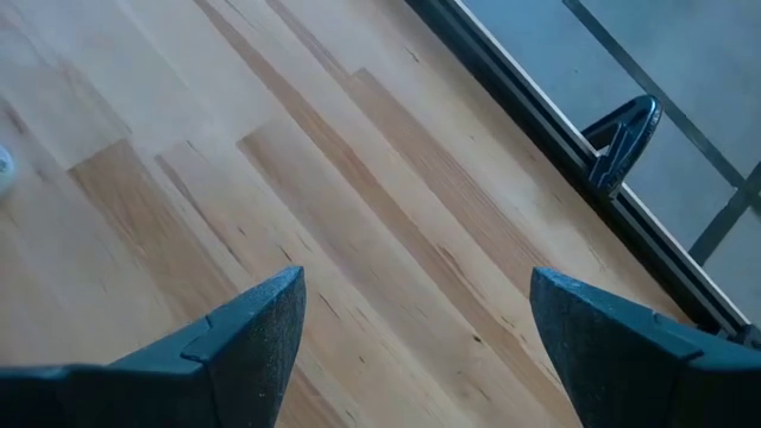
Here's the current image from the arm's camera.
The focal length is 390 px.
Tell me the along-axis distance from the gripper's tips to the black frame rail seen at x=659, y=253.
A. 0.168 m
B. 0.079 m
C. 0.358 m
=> A
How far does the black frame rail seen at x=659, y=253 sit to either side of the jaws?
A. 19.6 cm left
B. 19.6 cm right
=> B
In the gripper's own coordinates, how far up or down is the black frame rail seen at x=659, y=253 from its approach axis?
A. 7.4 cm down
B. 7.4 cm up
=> A
